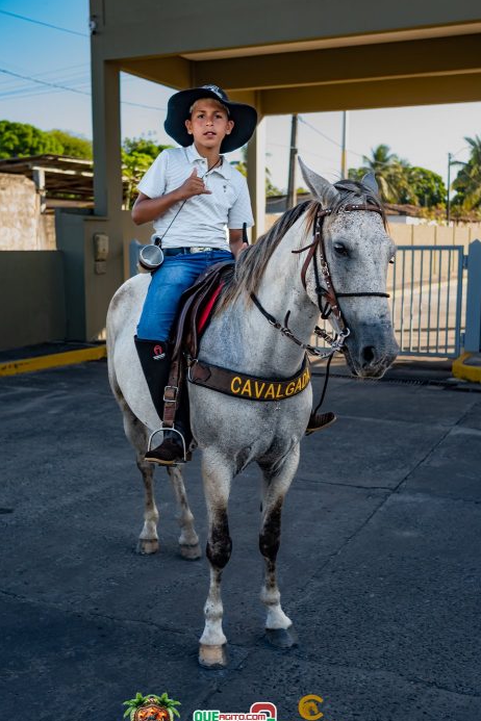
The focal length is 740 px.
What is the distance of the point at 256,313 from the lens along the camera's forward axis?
10.8ft

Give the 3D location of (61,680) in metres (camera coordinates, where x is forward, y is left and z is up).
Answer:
(3.20, 0.78, -1.40)

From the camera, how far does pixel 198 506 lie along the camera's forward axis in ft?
17.8

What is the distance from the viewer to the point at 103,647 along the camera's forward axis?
3.48 metres

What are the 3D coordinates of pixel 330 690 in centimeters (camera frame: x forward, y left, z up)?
(311, -38, -140)

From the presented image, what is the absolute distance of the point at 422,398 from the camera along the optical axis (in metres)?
9.21

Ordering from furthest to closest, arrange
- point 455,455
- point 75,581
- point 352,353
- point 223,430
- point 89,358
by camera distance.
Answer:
point 89,358 > point 455,455 > point 75,581 > point 223,430 > point 352,353

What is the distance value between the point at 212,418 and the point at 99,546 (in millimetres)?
1848

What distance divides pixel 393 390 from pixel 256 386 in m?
6.86

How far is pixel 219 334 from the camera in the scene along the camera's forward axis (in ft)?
11.2

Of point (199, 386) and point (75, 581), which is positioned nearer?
point (199, 386)

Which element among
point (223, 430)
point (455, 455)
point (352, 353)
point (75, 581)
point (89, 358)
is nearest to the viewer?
point (352, 353)

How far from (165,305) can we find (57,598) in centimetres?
171

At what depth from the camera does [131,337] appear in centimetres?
428

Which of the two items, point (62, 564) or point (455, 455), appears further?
point (455, 455)

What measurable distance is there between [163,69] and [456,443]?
9.94 meters

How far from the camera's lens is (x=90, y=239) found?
12974mm

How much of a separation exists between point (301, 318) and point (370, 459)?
372cm

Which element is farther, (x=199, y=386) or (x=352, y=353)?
(x=199, y=386)

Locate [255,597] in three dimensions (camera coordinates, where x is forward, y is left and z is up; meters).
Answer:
(3.99, -0.08, -1.29)

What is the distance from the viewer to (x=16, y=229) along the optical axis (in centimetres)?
2684

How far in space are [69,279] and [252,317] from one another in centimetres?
1055

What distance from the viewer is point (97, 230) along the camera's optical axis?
13077mm
